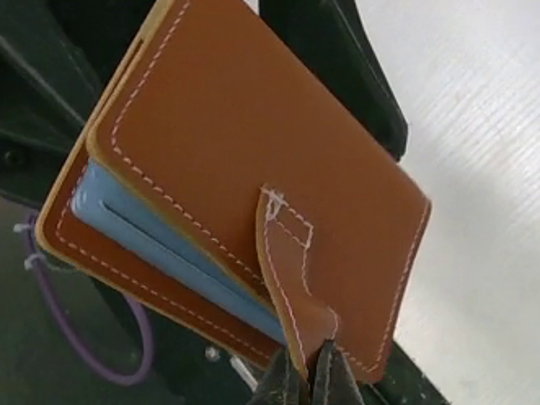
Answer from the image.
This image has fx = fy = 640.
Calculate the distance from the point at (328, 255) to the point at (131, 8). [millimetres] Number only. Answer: 112
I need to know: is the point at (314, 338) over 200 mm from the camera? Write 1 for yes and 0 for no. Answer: 0
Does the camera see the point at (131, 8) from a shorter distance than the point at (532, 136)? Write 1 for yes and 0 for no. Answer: 1
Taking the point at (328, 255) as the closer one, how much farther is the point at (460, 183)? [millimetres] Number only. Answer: 258
